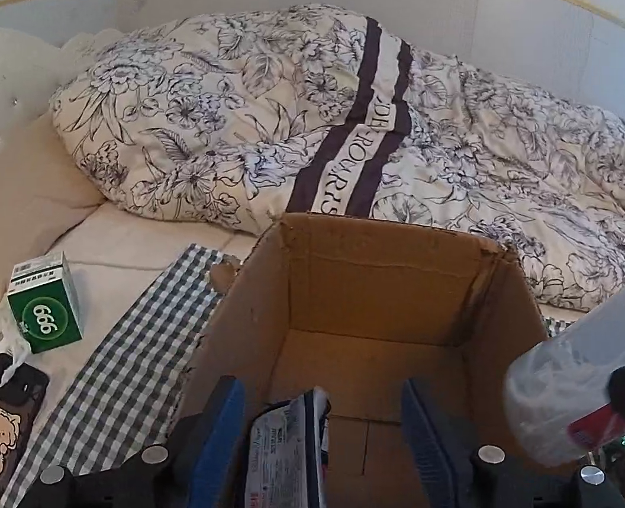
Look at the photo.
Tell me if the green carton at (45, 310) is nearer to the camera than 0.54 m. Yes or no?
yes

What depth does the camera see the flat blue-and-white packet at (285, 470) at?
0.218 m

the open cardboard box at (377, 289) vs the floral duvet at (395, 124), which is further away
the floral duvet

